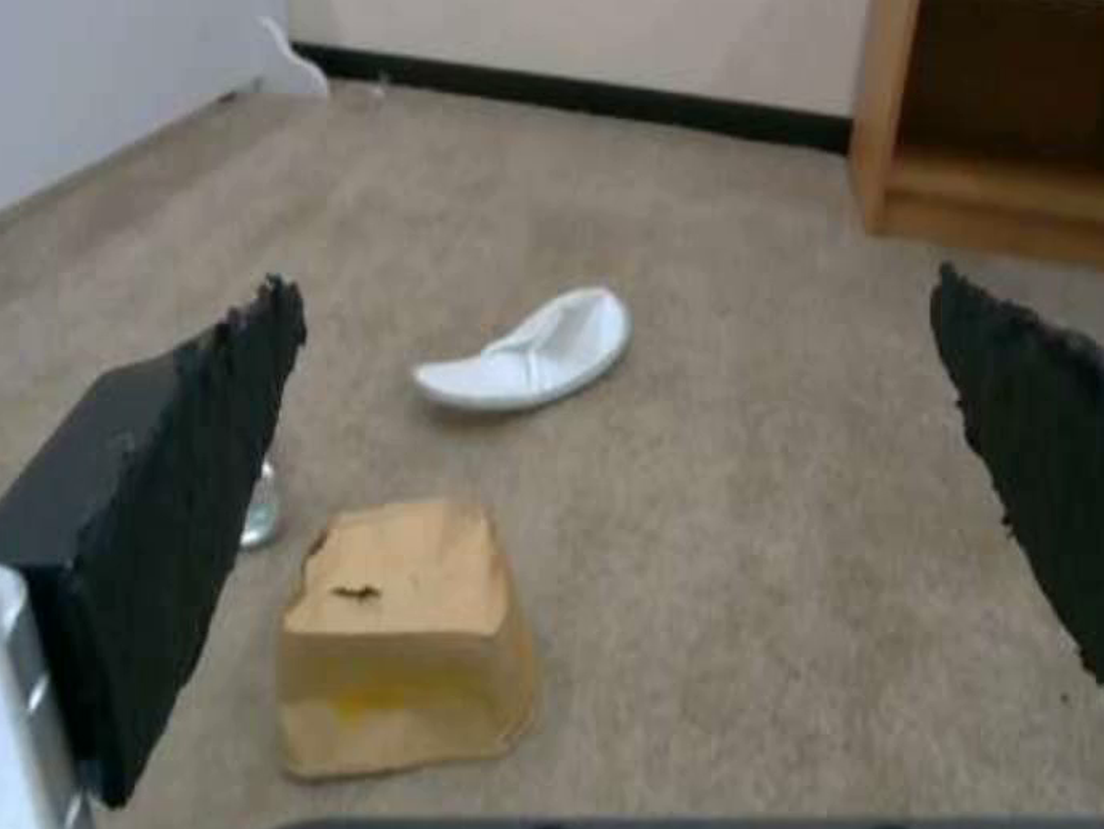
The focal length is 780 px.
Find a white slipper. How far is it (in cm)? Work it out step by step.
Location: (576, 337)
Opposite edges: (514, 331), (549, 402)
Size in the image = √((549 - 514)² + (402 - 331)²) = 79 px
Real size ≈ 7.8 cm
Depth = focal length · real size / size in the image = 780 · 7.8 / 79 = 77.0 cm
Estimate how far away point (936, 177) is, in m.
1.119
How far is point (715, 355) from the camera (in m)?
0.871
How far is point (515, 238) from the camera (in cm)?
107.6
